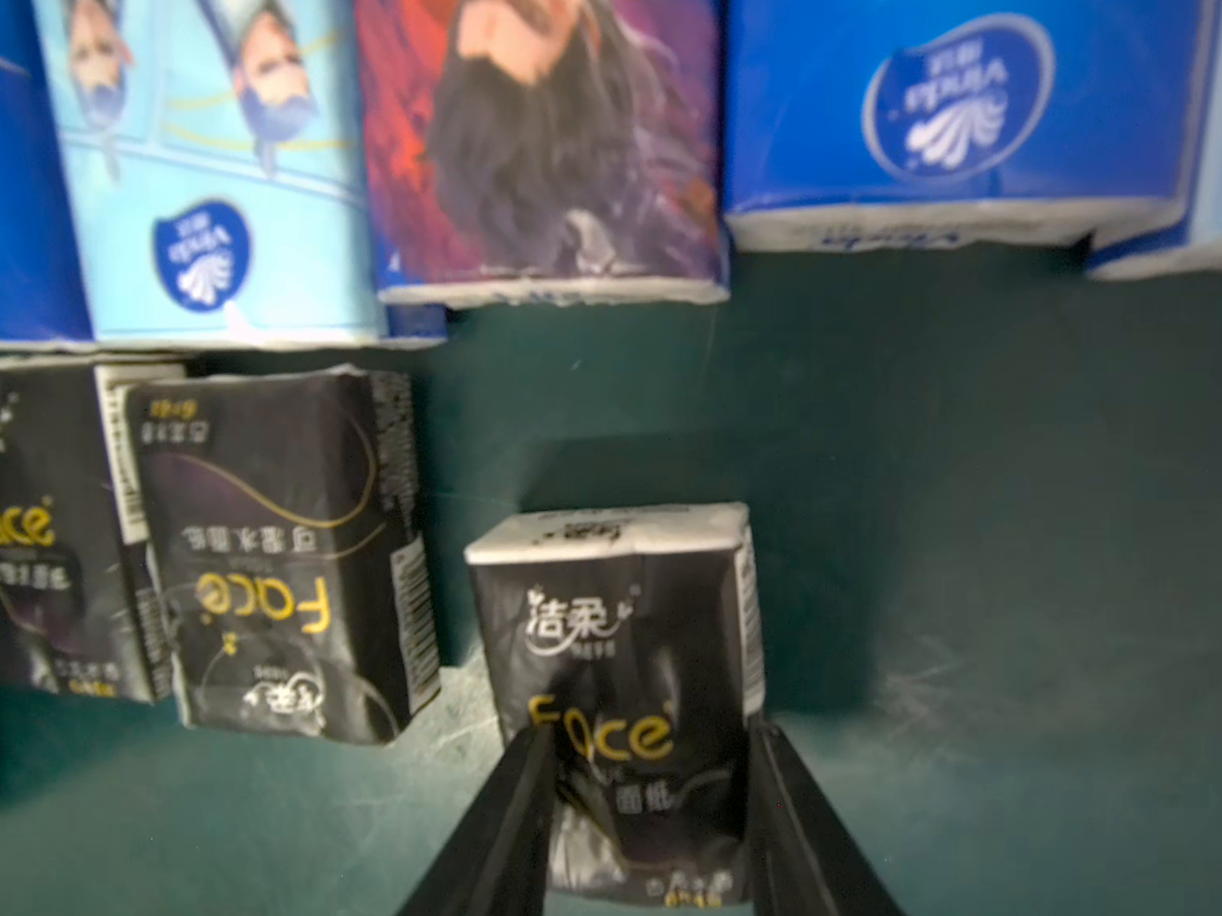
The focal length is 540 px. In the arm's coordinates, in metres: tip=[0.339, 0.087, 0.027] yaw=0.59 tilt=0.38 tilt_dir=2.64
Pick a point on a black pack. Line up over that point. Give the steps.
Black pack: pixel (275, 460)
Going straight down, the gripper lands at: (630, 770)
Offset right in the image ≈ -0.058 m
Offset up in the image ≈ 0.051 m
Image right, in the arm's axes = (cos(yaw), sin(yaw)) = (cos(0.59), sin(0.59)) = (0.831, 0.556)
Image up, in the arm's axes = (-sin(yaw), cos(yaw)) = (-0.556, 0.831)
Move = offset right × image right + offset up × image up = -0.058 × (0.831, 0.556) + 0.051 × (-0.556, 0.831) = (-0.077, 0.010) m
New position = tip + move = (0.339, 0.087) + (-0.077, 0.010) = (0.262, 0.097) m
Length of the move = √((-0.077)² + 0.010²) = 0.078 m
Lined up before the move (within 0.02 m)? 0.078 ≥ 0.02, so no
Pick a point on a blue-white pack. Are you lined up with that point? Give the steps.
Blue-white pack: pixel (937, 120)
Going straight down, the gripper lands at: (630, 770)
Offset right in the image ≈ 0.038 m
Offset up in the image ≈ 0.091 m
Image right, in the arm's axes = (cos(yaw), sin(yaw)) = (cos(0.59), sin(0.59)) = (0.831, 0.556)
Image up, in the arm's axes = (-sin(yaw), cos(yaw)) = (-0.556, 0.831)
Move = offset right × image right + offset up × image up = 0.038 × (0.831, 0.556) + 0.091 × (-0.556, 0.831) = (-0.019, 0.097) m
New position = tip + move = (0.339, 0.087) + (-0.019, 0.097) = (0.320, 0.184) m
Length of the move = √((-0.019)² + 0.097²) = 0.099 m
Lined up (within 0.02 m)? 0.099 ≥ 0.02, so no
